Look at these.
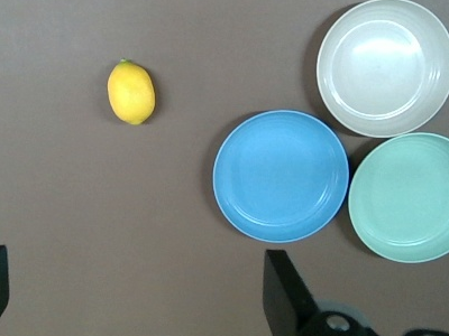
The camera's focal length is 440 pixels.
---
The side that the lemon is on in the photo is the left.
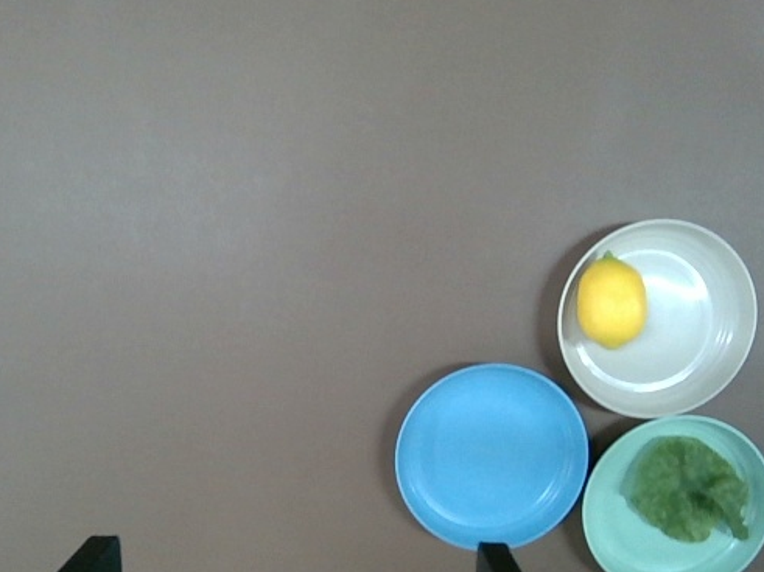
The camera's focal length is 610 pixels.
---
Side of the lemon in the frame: right.
